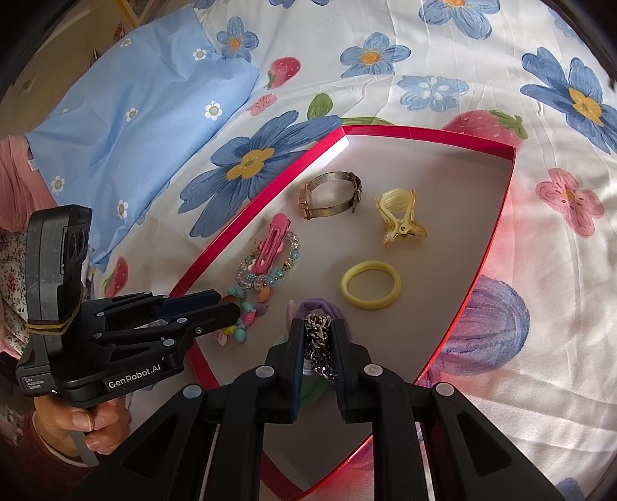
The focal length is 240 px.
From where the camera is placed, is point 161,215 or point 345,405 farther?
point 161,215

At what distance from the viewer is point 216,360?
162mm

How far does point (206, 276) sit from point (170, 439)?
19.2cm

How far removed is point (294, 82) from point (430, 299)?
537 millimetres

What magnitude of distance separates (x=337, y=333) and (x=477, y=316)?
81 mm

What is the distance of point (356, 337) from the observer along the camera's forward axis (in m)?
0.13

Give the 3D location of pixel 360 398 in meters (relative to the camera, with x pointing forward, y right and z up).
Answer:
(0.068, 0.016, -0.045)

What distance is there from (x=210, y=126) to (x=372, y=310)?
55.6 cm

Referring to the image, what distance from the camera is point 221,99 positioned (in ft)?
1.47

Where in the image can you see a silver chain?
(317, 337)

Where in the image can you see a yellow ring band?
(371, 289)

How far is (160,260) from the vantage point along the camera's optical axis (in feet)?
0.92

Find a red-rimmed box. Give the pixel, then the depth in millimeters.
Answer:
[269, 192], 241 millimeters

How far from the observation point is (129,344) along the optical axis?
10.0cm

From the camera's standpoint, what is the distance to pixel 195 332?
138mm

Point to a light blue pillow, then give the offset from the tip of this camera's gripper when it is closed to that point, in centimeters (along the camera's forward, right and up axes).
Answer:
(135, 115), offset (30.8, -51.8, 46.5)

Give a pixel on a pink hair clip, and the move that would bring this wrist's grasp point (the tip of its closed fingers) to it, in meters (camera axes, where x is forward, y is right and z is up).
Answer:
[269, 242], offset (0.076, -0.039, 0.054)

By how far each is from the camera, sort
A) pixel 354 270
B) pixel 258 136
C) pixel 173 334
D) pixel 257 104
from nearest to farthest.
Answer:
pixel 173 334 → pixel 354 270 → pixel 258 136 → pixel 257 104

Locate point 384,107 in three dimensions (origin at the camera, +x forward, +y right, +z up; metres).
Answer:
(0.289, 0.107, 0.233)

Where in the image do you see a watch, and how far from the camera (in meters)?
(331, 192), 0.224 meters

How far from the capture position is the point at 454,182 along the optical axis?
167 mm

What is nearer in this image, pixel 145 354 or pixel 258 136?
pixel 145 354

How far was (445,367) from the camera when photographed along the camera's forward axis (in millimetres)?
99
